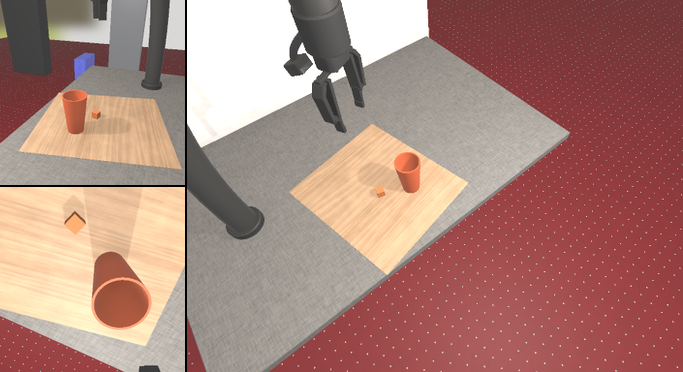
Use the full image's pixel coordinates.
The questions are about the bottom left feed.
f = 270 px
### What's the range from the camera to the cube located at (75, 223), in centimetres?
35.9 cm

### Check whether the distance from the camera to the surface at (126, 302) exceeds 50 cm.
No

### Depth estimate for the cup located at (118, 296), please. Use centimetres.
37.8 cm

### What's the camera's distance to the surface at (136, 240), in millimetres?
396 mm

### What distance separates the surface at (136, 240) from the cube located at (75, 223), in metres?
0.098 m

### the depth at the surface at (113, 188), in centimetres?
36.2 cm

